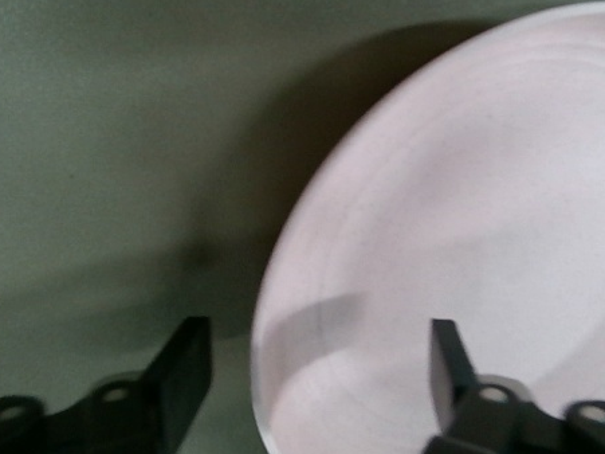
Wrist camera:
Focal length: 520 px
With respect to the gripper, is the pink plate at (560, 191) located on the left or on the right? Format: JSON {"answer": "right"}
What's the forward offset of the pink plate from the fingertips along the tool axis? Answer in cm. Roughly is fine. Format: JSON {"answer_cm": 3}
in gripper-cam coordinates, is the pink plate an up move or a down move? Format: JSON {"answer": "up"}
